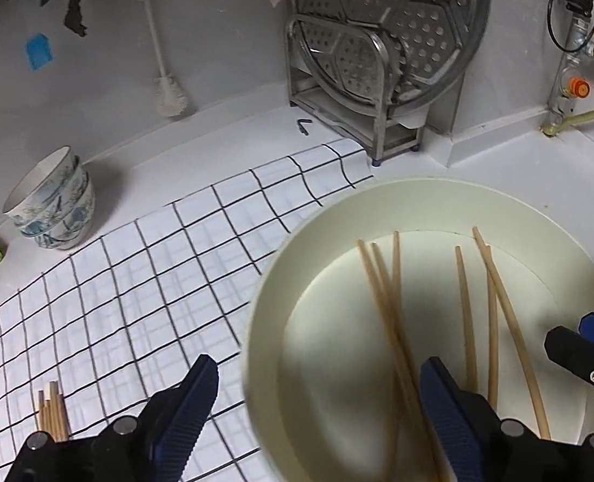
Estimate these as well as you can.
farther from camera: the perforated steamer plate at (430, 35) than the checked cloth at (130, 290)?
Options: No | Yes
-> No
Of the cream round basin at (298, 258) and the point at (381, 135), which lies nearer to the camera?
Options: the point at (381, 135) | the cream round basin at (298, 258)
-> the cream round basin at (298, 258)
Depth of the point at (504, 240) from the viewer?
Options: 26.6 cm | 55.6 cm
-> 26.6 cm
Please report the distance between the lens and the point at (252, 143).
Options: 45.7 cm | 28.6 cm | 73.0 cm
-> 45.7 cm
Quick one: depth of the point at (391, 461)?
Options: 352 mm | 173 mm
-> 173 mm
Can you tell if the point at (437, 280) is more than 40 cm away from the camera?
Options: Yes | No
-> No
